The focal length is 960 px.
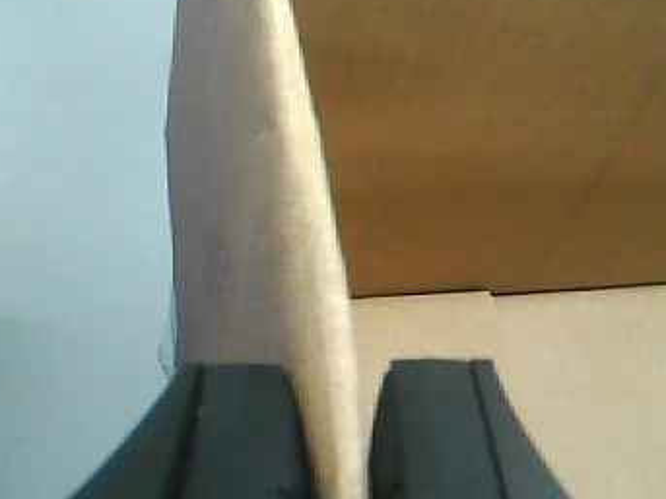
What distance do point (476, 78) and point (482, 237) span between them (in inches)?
3.32

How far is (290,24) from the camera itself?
13.0cm

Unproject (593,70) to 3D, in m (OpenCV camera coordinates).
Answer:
(0.079, -0.054, 0.287)

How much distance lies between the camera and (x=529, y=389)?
0.366 metres

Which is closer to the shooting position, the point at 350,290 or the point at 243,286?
the point at 243,286

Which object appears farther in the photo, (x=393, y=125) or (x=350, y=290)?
(x=350, y=290)

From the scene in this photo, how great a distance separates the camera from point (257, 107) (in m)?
0.128

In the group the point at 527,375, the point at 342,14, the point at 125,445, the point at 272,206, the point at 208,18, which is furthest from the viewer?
the point at 527,375

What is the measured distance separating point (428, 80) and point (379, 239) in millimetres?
78

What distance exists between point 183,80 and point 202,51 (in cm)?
4.0

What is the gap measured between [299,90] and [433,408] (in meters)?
0.046

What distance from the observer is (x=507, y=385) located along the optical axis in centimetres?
38.2

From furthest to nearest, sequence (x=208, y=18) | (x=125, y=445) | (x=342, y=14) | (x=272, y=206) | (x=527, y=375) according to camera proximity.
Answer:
(x=527, y=375), (x=342, y=14), (x=208, y=18), (x=272, y=206), (x=125, y=445)

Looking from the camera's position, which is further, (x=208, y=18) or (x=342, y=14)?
(x=342, y=14)

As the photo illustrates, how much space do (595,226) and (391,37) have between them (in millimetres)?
133

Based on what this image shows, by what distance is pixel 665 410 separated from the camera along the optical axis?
0.375 metres

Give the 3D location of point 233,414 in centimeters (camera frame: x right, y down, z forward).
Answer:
(-1.0, 1.6, 9.6)

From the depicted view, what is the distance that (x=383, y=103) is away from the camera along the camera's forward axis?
285 mm

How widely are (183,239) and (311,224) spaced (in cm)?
12.4

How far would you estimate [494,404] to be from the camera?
0.319 ft

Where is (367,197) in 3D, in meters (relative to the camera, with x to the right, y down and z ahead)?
(0.012, -0.018, 0.321)

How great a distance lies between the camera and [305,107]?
121 mm

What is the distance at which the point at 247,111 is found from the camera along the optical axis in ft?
0.438
